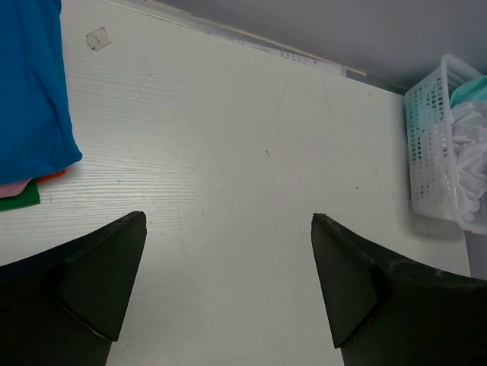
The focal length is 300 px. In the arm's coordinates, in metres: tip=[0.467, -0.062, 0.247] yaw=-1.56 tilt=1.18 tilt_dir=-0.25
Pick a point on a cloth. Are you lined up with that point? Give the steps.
Cloth: pixel (38, 145)
Going straight down, the gripper lands at: (130, 238)
Gap right in the image ≈ -0.095 m
Gap up in the image ≈ 0.070 m
Image right, in the arm's axes = (cos(yaw), sin(yaw)) = (cos(-1.56), sin(-1.56)) = (0.011, -1.000)
Image up, in the arm's axes = (-sin(yaw), cos(yaw)) = (1.000, 0.011)
Move = gap right · image right + gap up · image up = -0.095 · (0.011, -1.000) + 0.070 · (1.000, 0.011) = (0.069, 0.096) m
New position = tip + move = (0.467, -0.062) + (0.069, 0.096) = (0.536, 0.034) m
Distance to move = √(0.069² + 0.096²) = 0.118 m
Lined up (within 0.02 m)? 0.118 ≥ 0.02, so no
